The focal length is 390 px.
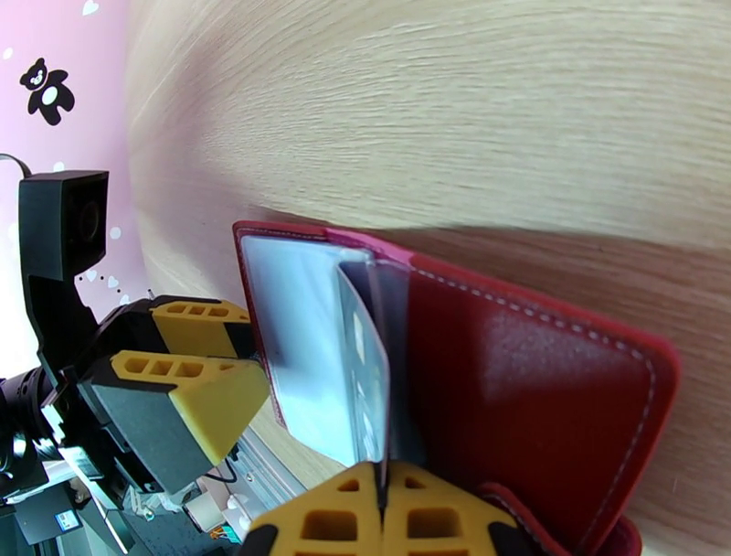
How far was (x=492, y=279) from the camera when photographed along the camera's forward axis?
74 millimetres

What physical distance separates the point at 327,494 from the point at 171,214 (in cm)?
28.6

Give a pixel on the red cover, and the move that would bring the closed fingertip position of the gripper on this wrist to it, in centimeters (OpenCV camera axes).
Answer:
(530, 384), offset (2.7, -3.0, -2.1)

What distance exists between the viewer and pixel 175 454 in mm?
118

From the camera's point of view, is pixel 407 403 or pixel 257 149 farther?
pixel 257 149

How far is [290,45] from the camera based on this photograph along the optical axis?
10.3 centimetres

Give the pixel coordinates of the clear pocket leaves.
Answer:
(301, 347)

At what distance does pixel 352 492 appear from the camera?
73mm

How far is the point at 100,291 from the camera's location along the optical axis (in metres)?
0.562

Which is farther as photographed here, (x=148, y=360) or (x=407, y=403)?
(x=148, y=360)

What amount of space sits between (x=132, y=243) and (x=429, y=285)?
0.690 metres

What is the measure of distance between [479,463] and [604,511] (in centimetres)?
3.5

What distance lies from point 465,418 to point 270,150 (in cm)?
11.0

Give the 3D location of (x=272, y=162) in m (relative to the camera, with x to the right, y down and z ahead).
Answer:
(-0.039, -0.045, 0.130)

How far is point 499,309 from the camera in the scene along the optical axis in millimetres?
71

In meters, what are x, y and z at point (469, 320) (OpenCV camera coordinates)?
(0.018, 0.007, 0.077)

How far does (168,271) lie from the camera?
0.366 m

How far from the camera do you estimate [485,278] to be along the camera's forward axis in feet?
0.245

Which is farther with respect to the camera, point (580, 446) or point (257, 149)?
point (257, 149)
